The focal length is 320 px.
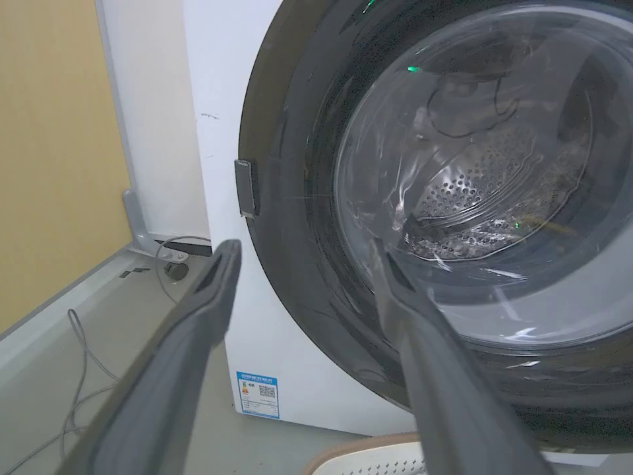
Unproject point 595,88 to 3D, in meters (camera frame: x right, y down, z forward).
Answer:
(0.262, -0.141, 0.291)

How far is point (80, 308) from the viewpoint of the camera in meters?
0.863

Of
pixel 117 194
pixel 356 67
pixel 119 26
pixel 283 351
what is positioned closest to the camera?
pixel 356 67

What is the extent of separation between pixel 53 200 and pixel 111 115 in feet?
0.926

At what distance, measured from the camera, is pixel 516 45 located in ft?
0.939

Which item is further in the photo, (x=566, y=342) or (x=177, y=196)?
(x=177, y=196)

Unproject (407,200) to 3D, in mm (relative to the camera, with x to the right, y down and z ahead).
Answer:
(108, -45, 389)

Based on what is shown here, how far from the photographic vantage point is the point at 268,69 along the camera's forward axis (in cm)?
28.0

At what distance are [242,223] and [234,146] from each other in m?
0.093

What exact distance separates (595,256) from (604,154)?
0.376ft

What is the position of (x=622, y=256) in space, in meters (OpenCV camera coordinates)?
(0.339, 0.021, 0.349)

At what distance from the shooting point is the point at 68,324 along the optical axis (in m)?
0.811

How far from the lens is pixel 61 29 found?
2.248 ft

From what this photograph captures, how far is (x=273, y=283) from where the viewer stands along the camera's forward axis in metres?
0.381

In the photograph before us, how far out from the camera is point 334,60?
285 millimetres

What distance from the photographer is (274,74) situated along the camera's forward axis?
11.12 inches

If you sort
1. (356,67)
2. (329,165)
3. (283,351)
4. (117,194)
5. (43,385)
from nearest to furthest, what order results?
(356,67) < (329,165) < (283,351) < (43,385) < (117,194)

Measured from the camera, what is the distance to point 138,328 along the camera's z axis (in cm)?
80.1

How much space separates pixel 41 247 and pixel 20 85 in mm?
360

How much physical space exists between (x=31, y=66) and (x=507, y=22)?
2.878 ft

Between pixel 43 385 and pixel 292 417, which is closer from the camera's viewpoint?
pixel 292 417

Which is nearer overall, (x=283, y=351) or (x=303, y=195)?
(x=303, y=195)

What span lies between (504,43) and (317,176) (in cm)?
21.5
